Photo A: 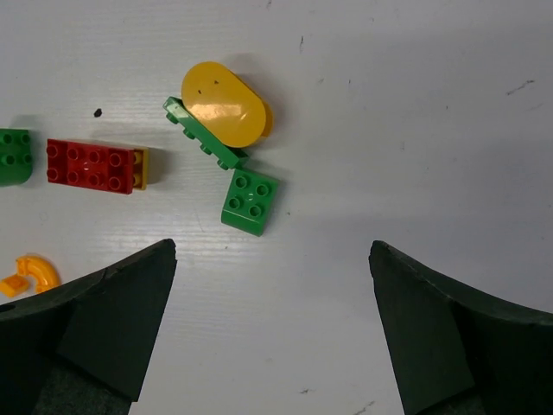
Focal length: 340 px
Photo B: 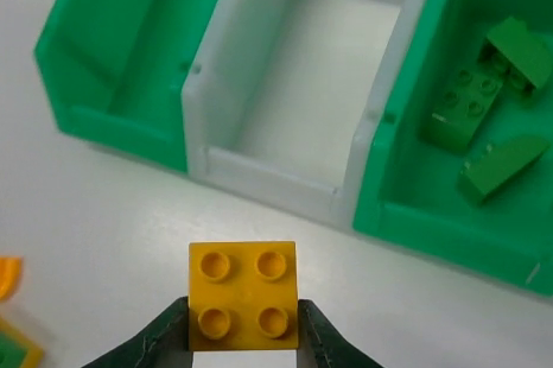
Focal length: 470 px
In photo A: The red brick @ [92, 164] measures 31mm across.
